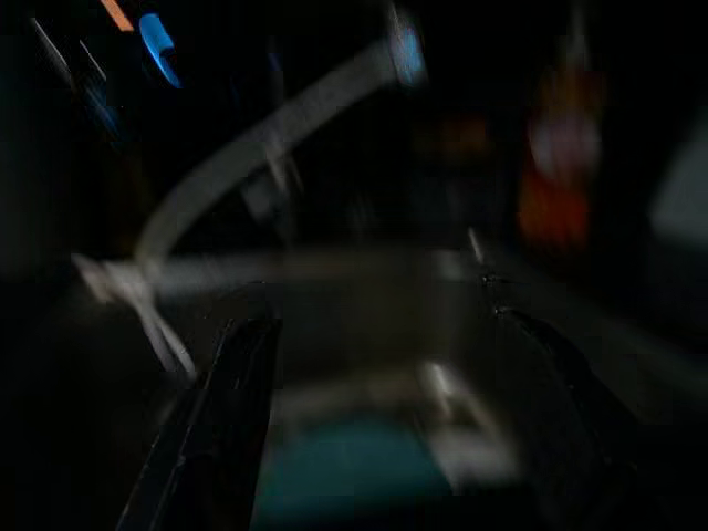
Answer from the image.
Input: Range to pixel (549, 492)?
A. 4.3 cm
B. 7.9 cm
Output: B
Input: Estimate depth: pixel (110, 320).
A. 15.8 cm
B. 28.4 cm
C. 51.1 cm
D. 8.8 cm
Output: C
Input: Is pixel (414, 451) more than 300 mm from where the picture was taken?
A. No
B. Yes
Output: B
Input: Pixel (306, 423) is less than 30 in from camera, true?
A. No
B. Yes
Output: B
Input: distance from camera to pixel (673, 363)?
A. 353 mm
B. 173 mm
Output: A
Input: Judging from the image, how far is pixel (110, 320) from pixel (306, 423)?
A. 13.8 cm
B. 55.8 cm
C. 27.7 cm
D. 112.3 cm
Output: C
